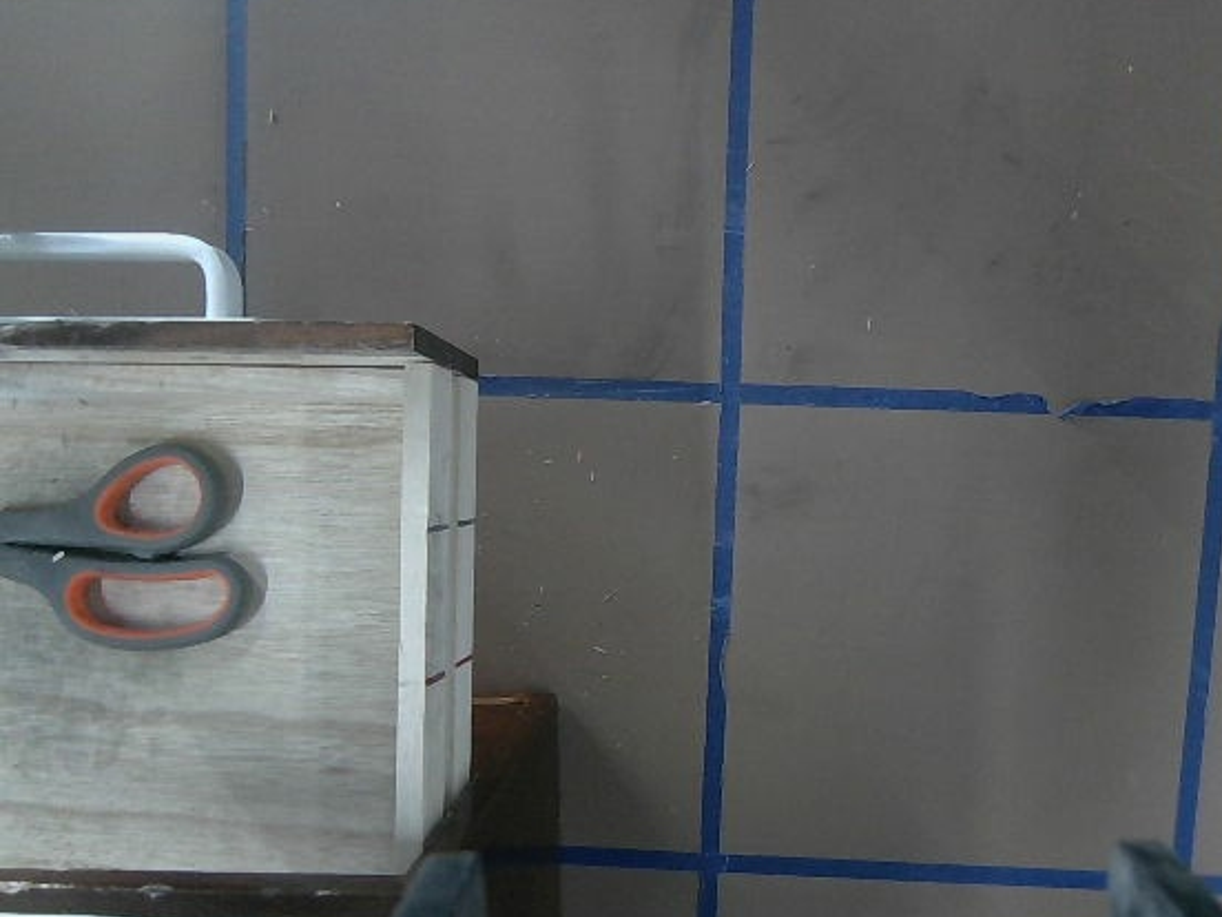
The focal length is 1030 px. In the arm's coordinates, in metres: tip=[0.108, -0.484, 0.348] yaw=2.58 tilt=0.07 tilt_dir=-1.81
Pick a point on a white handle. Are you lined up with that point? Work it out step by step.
White handle: at (16, 244)
Spot straight below the gripper: (761, 593)
Gap right in the picture: about -0.268 m
Gap up in the picture: about 0.150 m
Picture right, in the arm's axes = (cos(yaw), sin(yaw)) = (cos(2.58), sin(2.58)) = (-0.846, 0.533)
Picture up, in the arm's axes = (-sin(yaw), cos(yaw)) = (-0.533, -0.846)
Move = gap right * picture right + gap up * picture up = -0.268 * (-0.846, 0.533) + 0.150 * (-0.533, -0.846) = (0.147, -0.270) m
New position = tip + move = (0.108, -0.484) + (0.147, -0.270) = (0.255, -0.754) m
Length of the move = sqrt(0.147^2 + (-0.270)^2) = 0.307 m
Lined up (within 0.02 m)? 0.307 >= 0.02, so no
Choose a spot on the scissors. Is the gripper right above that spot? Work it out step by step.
Scissors: at (85, 543)
Spot straight below the gripper: (761, 593)
Gap right in the picture: about -0.256 m
Gap up in the picture: about 0.040 m
Picture right, in the arm's axes = (cos(yaw), sin(yaw)) = (cos(2.58), sin(2.58)) = (-0.846, 0.533)
Picture up, in the arm's axes = (-sin(yaw), cos(yaw)) = (-0.533, -0.846)
Move = gap right * picture right + gap up * picture up = -0.256 * (-0.846, 0.533) + 0.040 * (-0.533, -0.846) = (0.195, -0.170) m
New position = tip + move = (0.108, -0.484) + (0.195, -0.170) = (0.303, -0.654) m
Length of the move = sqrt(0.195^2 + (-0.170)^2) = 0.259 m
Lined up (within 0.02 m)? 0.259 >= 0.02, so no
